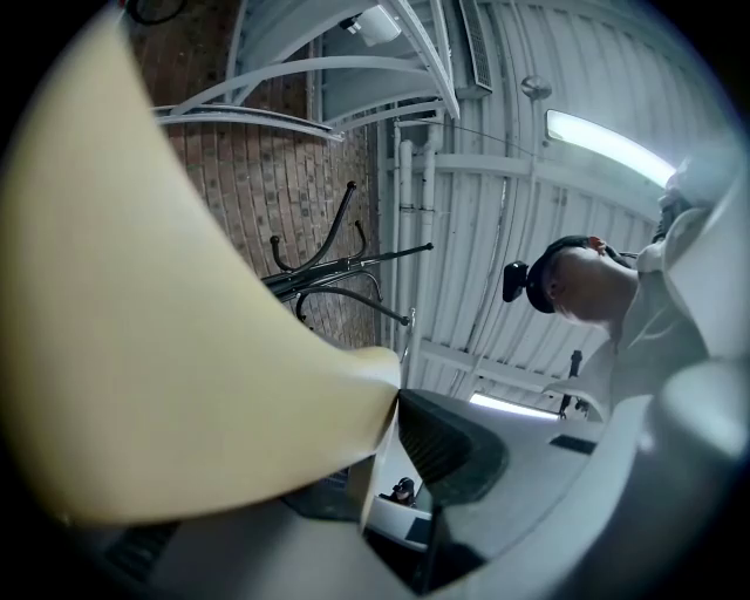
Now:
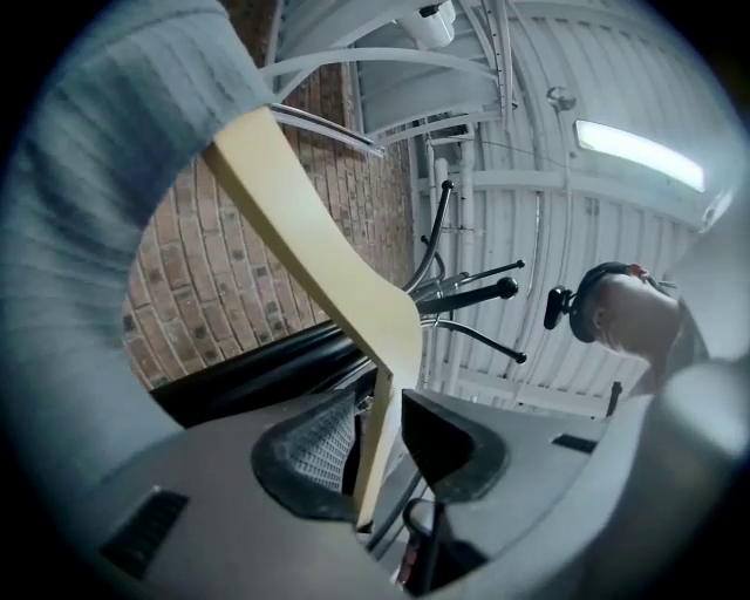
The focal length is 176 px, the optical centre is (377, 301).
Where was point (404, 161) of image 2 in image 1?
[372, 141]
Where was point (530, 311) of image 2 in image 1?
[490, 287]
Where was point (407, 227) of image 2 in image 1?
[371, 206]
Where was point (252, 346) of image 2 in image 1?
hidden
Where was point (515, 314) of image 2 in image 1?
[475, 290]
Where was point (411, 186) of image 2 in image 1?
[378, 166]
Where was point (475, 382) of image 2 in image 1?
[438, 355]
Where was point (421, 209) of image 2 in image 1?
[388, 188]
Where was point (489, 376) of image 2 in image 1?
[451, 350]
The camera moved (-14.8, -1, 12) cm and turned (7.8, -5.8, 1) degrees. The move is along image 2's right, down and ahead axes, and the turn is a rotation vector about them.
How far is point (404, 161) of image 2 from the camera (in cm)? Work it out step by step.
In image 1: (372, 141)
Lens distortion: too large to triangulate
Depth by eye ≈ 110.2 cm
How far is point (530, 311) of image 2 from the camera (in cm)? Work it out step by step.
In image 1: (490, 287)
Lens distortion: too large to triangulate
Depth by eye ≈ 131.8 cm
